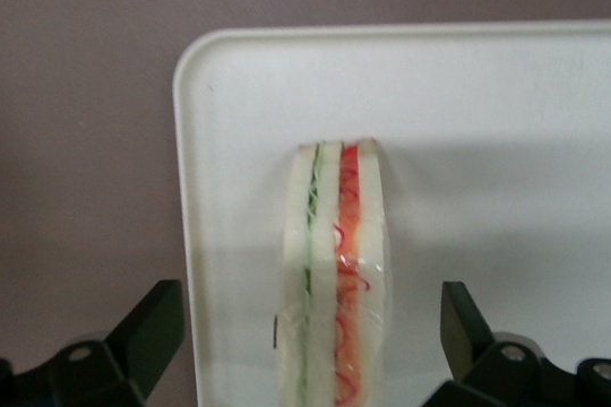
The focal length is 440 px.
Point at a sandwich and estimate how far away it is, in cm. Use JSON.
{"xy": [330, 277], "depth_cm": 18.3}
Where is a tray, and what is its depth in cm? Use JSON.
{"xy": [526, 131], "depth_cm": 25.3}
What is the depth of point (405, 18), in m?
0.248
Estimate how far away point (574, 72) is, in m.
0.247
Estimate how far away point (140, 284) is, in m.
0.277
